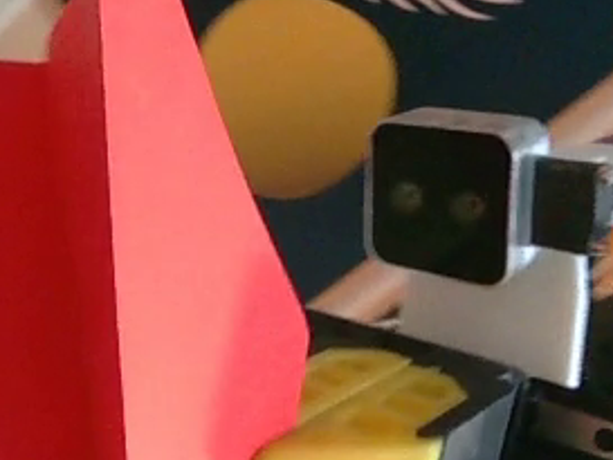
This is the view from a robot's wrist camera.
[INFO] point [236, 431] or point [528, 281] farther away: point [528, 281]
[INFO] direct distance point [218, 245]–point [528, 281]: 12 centimetres
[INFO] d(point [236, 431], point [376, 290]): 58 centimetres
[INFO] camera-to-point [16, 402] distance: 16 centimetres
